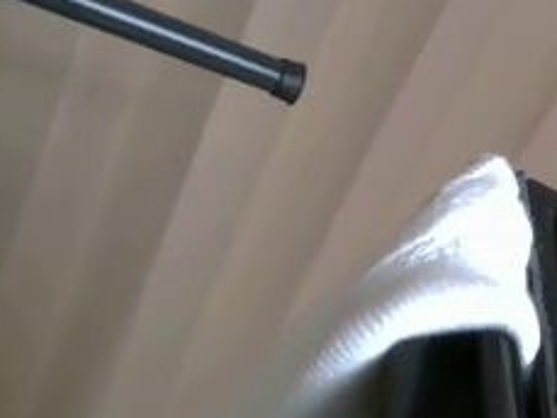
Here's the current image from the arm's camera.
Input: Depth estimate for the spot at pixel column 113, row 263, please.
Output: The camera is 104.8 centimetres from the spot at pixel column 113, row 263.
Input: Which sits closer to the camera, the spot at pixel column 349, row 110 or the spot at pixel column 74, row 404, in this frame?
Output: Closer: the spot at pixel column 349, row 110
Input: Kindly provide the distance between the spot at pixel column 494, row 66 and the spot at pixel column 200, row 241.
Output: ~43.1 centimetres
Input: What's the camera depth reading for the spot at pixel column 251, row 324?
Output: Looks like 112.7 centimetres.
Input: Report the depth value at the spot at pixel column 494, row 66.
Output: Somewhere near 93.7 centimetres.
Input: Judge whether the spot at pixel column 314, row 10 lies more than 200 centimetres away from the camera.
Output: no
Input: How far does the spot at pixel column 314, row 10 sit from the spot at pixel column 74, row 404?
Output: Close to 67.0 centimetres.
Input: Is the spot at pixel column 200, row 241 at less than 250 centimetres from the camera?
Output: yes
